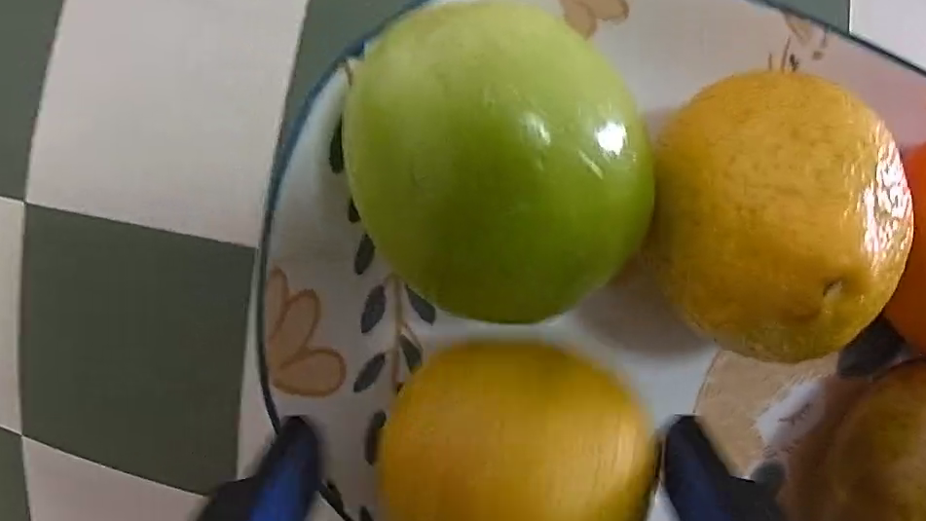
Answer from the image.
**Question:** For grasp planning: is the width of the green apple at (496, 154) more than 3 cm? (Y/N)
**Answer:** Y

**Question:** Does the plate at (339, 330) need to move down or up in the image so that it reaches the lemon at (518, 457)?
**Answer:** Down

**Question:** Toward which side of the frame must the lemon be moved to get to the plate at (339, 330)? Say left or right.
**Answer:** Left

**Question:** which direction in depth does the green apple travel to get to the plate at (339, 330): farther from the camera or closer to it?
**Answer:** Farther

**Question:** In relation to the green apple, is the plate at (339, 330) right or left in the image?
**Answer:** Left

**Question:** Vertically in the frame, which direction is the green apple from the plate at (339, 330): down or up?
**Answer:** Up

